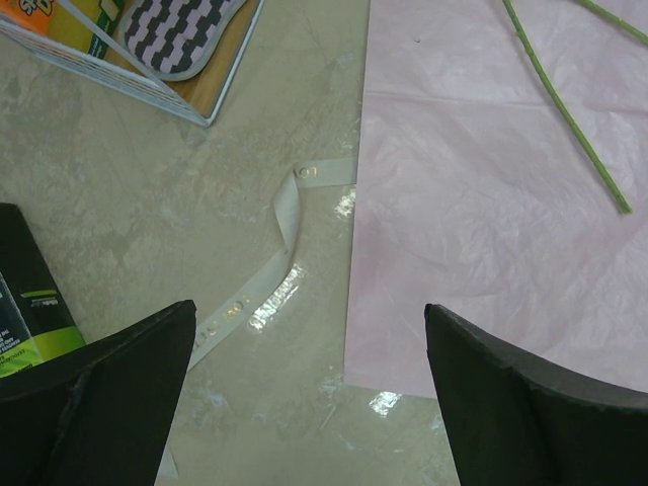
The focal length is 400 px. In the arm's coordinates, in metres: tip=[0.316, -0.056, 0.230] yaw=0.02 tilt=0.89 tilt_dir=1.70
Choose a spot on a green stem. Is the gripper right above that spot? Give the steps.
Green stem: at (624, 207)
Where the gripper would land: (348, 281)
Offset right in the image ≈ 0.238 m
Offset up in the image ≈ 0.067 m
Image right, in the arm's axes = (cos(yaw), sin(yaw)) = (cos(0.02), sin(0.02)) = (1.000, 0.020)
Image up, in the arm's axes = (-sin(yaw), cos(yaw)) = (-0.020, 1.000)
Move = offset right × image right + offset up × image up = 0.238 × (1.000, 0.020) + 0.067 × (-0.020, 1.000) = (0.237, 0.072) m
Goal = tip + move = (0.316, -0.056) + (0.237, 0.072) = (0.553, 0.016) m
Distance to move = √(0.237² + 0.072²) = 0.248 m
Lined up (within 0.02 m)? 0.248 ≥ 0.02, so no
